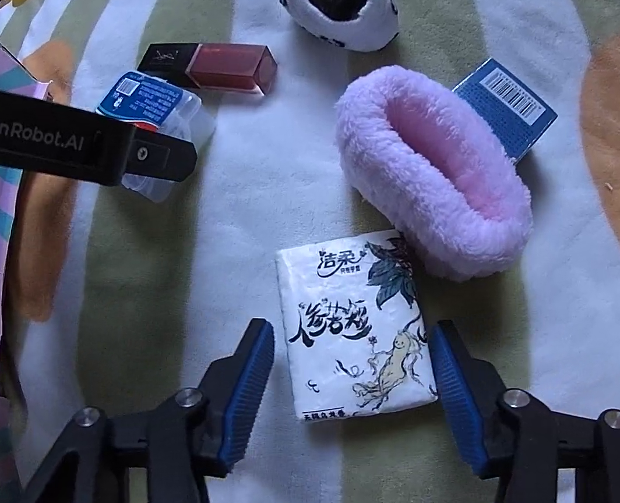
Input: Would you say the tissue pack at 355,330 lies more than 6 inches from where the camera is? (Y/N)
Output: N.
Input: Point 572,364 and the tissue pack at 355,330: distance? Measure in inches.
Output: 3.2 inches.
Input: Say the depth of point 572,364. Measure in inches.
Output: 3.8 inches.
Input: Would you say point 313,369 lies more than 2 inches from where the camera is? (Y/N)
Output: Y.
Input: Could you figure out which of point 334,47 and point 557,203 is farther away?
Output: Point 334,47.
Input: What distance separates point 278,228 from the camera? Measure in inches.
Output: 5.2 inches.
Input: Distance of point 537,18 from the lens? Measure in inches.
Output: 4.6 inches.
